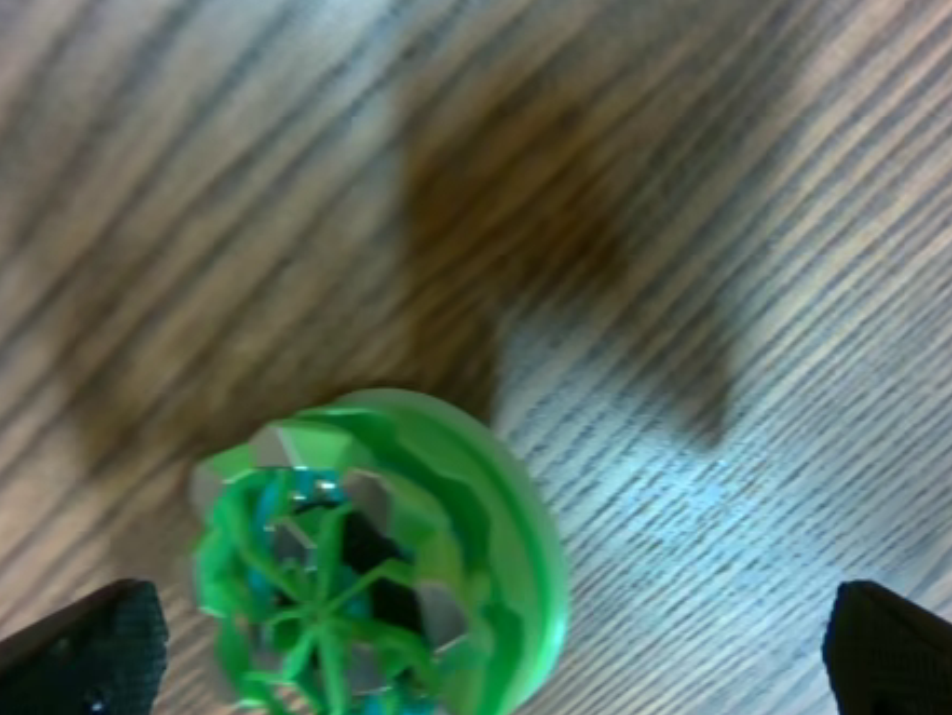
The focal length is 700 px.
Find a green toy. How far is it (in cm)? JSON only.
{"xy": [383, 562], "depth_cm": 8.5}
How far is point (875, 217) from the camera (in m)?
0.104
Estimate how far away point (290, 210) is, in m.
0.101
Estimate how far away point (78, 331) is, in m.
0.106
